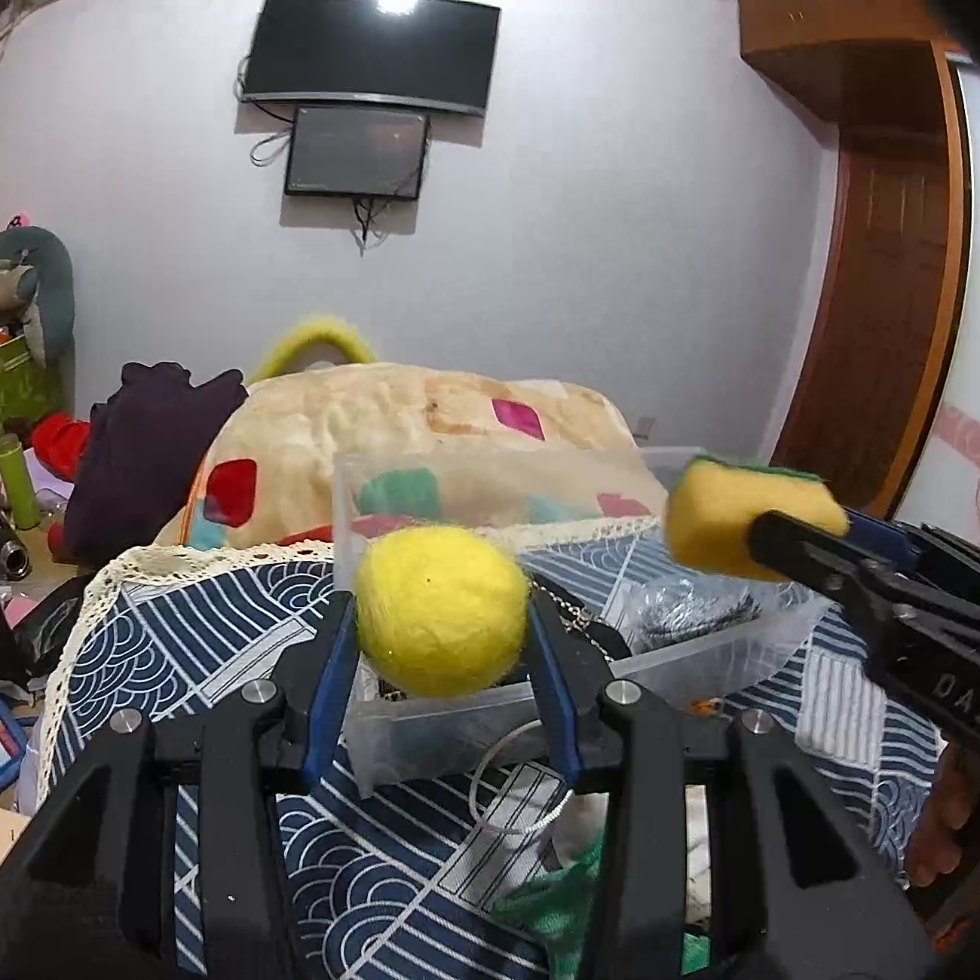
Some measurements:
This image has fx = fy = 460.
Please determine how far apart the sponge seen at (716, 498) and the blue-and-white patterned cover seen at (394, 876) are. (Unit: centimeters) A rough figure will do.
Approximately 18 centimeters.
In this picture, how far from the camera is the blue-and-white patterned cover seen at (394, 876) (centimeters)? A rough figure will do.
Approximately 13 centimeters.
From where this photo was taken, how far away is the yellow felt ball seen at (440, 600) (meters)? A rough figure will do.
Approximately 0.10 meters.
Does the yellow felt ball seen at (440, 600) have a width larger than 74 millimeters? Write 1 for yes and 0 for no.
0
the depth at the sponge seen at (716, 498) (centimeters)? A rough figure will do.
Approximately 13 centimeters.
